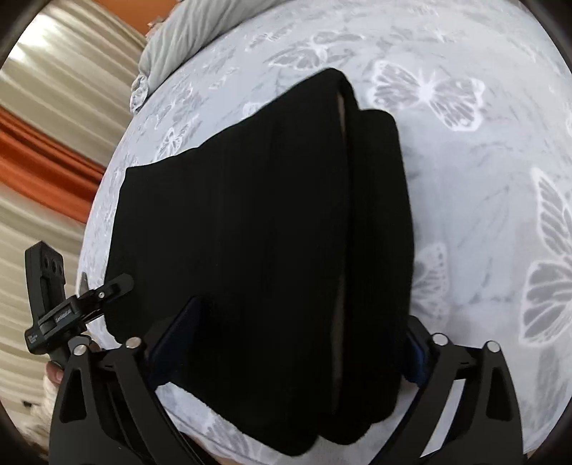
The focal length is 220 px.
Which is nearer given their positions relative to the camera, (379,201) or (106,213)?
(379,201)

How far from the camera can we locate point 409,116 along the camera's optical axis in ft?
0.42

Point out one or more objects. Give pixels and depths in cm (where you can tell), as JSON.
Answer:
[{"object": "pants", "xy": [268, 214]}, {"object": "bed", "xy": [464, 178], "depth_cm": 9.8}]

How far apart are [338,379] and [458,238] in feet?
0.32

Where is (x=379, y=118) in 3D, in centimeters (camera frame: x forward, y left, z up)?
(12.0, -6.2, 7.5)

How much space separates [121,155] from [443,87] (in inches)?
33.60

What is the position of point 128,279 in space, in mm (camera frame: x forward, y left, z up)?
(179, 158, -47)

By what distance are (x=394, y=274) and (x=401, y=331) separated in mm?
27

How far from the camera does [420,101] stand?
0.13m

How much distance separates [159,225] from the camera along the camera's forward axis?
186 millimetres

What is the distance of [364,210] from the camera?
10.5 cm

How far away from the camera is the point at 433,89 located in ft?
0.40

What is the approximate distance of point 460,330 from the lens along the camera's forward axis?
78mm

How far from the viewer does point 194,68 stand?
20.52 inches

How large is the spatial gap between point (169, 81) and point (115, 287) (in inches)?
35.16

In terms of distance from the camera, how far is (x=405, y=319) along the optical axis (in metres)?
0.08

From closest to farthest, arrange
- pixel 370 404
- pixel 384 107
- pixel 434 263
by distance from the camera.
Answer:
pixel 370 404
pixel 434 263
pixel 384 107

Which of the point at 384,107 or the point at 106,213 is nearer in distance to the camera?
the point at 384,107
